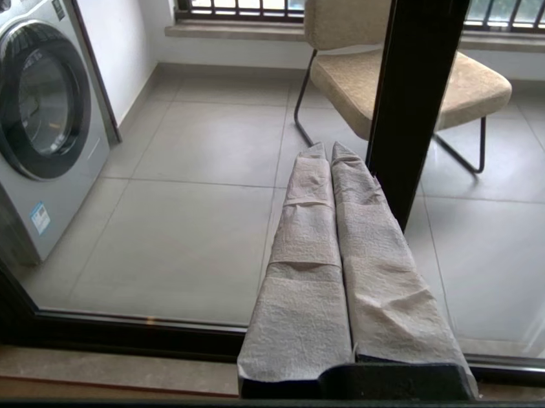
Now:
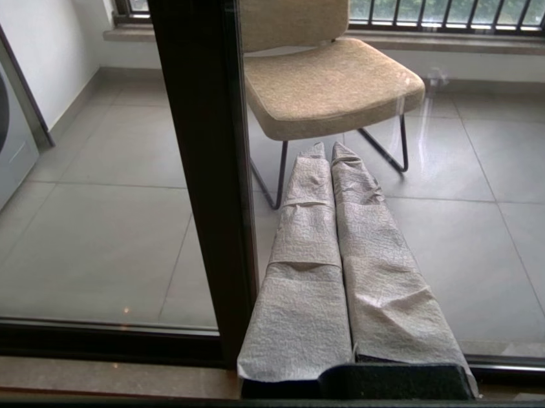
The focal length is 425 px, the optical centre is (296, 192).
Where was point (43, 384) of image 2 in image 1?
[148, 381]
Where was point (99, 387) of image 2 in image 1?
[204, 385]
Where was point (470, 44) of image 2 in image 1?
[537, 44]
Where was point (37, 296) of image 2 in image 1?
[127, 293]
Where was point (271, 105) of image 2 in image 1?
[363, 104]
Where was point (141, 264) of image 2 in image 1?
[226, 262]
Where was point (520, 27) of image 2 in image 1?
out of view
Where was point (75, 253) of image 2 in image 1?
[158, 250]
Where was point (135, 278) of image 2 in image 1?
[222, 276]
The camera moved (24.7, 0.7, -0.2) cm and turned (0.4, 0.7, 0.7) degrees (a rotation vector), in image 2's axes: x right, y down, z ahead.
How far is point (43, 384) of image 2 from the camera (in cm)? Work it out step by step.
In image 1: (148, 381)
Lens distortion: small
With the camera's turn undone = (148, 381) rotated by (-0.4, -0.7, -0.7) degrees = (144, 387)
Parallax in x = 144 - 43 = 101 px
Pixels from centre = 144 - 296 = -152 px
Depth = (focal length * move right - pixels from centre * move ahead) / parallax = (425 * 24.7 - (-152) * (-0.2)) / 101 = (10497.5 - 30.4) / 101 = 10467.1 / 101 = 103.6 cm
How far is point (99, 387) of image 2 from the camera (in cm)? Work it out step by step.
In image 1: (204, 385)
Lens distortion: small
With the camera's turn undone = (204, 385) rotated by (-0.4, -0.7, -0.7) degrees = (201, 390)
Parallax in x = 201 - 99 = 102 px
Pixels from centre = 201 - 296 = -95 px
Depth = (focal length * move right - pixels from centre * move ahead) / parallax = (425 * 24.7 - (-95) * (-0.2)) / 102 = (10497.5 - 19) / 102 = 10478.5 / 102 = 102.7 cm
